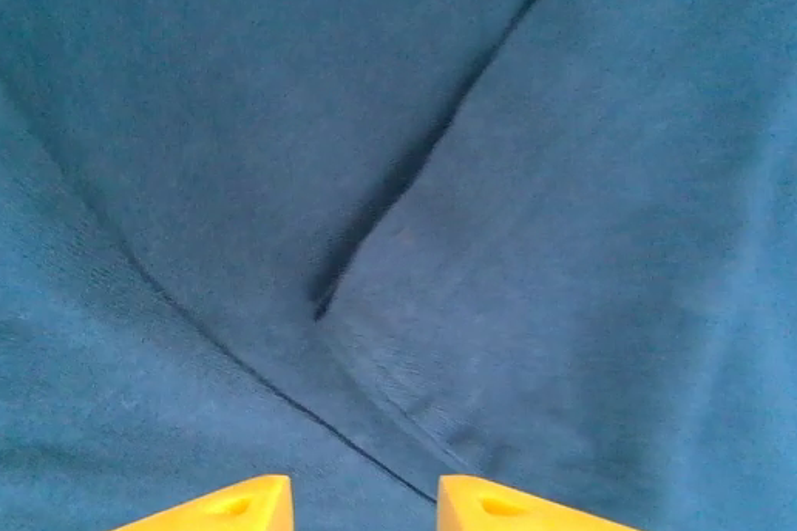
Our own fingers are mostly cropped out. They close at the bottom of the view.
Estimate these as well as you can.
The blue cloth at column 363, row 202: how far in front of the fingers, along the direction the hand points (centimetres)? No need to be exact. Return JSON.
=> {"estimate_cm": 5}
